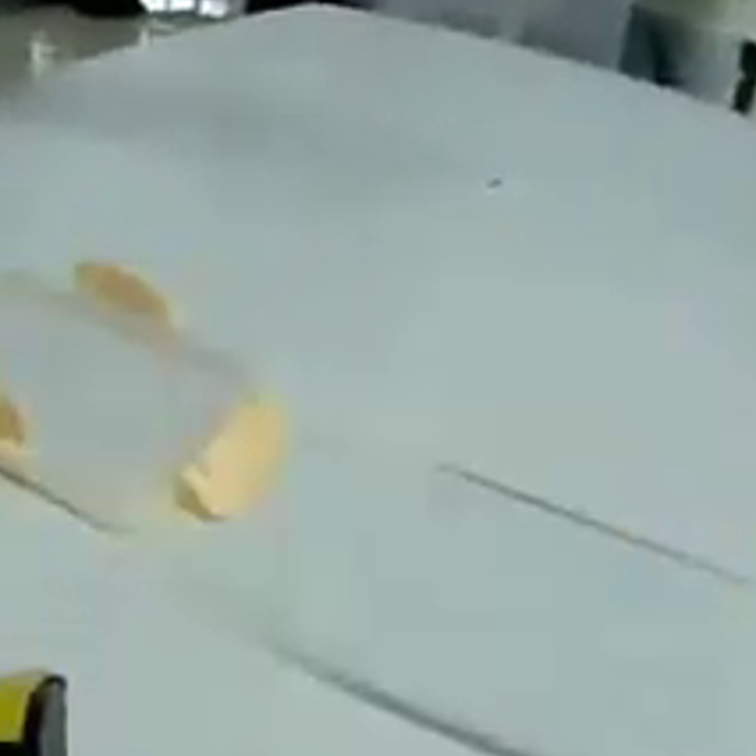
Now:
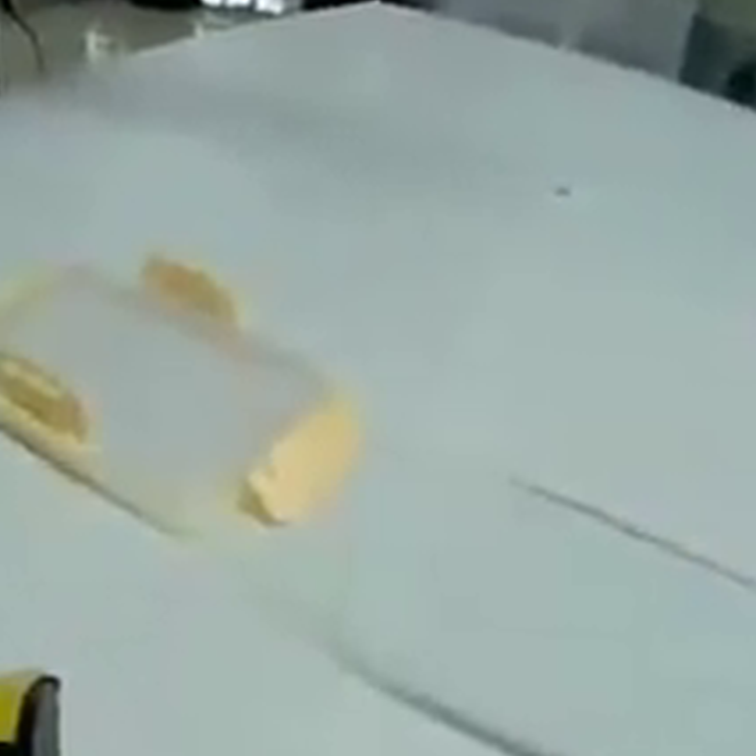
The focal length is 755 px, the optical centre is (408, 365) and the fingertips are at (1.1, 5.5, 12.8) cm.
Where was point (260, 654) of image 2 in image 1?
[201, 648]
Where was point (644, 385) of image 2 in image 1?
[578, 372]
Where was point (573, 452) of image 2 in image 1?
[507, 440]
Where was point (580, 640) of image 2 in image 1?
[517, 624]
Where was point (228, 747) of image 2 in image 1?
[175, 740]
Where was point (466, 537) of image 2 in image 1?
[401, 526]
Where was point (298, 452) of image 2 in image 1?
[233, 449]
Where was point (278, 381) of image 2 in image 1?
[211, 379]
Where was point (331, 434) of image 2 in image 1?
[264, 430]
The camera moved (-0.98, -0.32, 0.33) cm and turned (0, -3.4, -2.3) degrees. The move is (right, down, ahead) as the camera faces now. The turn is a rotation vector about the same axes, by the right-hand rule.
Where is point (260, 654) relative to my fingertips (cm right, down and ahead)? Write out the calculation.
Same point in image 1: (201, 648)
Lens distortion: too large to triangulate
Depth ≈ 21.9 cm
Right of the camera ≈ -4.6 cm
Down from the camera ≈ 9.0 cm
Offset = (right, down, depth) - fingertips = (-4.6, 9.0, 21.9) - (1.1, 5.5, 12.8) = (-5.7, 3.5, 9.1) cm
Is that point where the fingertips would close? no
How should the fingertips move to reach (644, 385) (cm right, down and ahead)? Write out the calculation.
Same point in image 1: (578, 372)
Lens distortion: too large to triangulate
Depth ≈ 36.7 cm
Right of the camera ≈ 11.9 cm
Down from the camera ≈ 1.0 cm
Offset = (right, down, depth) - fingertips = (11.9, 1.0, 36.7) - (1.1, 5.5, 12.8) = (10.8, -4.5, 23.9) cm
Is that point where the fingertips would close? no
